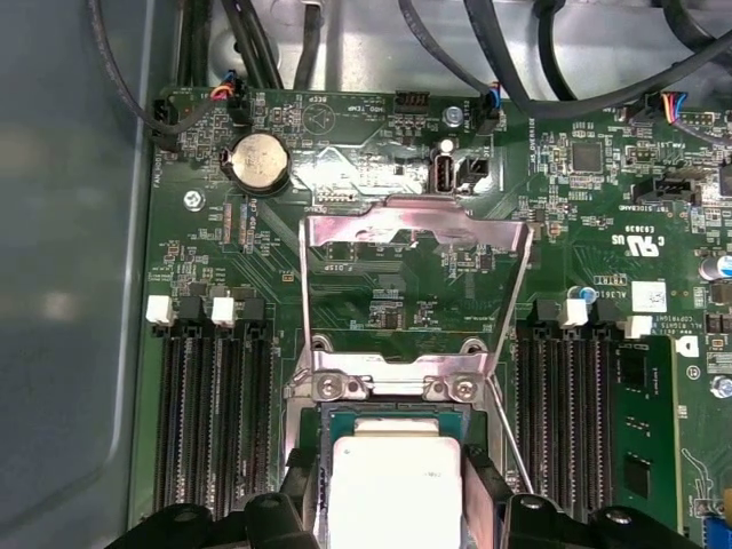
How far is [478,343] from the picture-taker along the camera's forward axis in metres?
0.162

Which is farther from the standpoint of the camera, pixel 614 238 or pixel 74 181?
pixel 614 238

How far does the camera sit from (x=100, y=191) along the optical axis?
0.448 feet

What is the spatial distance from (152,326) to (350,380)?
68 mm

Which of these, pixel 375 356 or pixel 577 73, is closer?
pixel 375 356

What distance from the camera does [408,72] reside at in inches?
7.36

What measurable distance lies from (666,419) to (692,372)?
45 millimetres

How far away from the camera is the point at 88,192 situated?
0.130 metres

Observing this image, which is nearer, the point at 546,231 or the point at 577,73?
the point at 546,231

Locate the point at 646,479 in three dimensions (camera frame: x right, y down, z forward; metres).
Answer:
(0.088, 0.062, 0.140)

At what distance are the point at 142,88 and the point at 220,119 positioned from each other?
28mm

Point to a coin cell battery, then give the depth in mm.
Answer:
[260, 160], 161 mm

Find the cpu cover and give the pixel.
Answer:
(344, 223)

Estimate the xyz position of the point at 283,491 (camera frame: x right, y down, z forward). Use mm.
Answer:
(-21, 56, 119)

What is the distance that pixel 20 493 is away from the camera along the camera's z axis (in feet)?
0.346

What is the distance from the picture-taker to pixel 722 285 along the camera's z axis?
16.8 cm

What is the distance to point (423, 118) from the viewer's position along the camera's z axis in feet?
0.563

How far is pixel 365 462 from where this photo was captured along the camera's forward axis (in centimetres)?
14.2

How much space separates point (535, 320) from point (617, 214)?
58mm
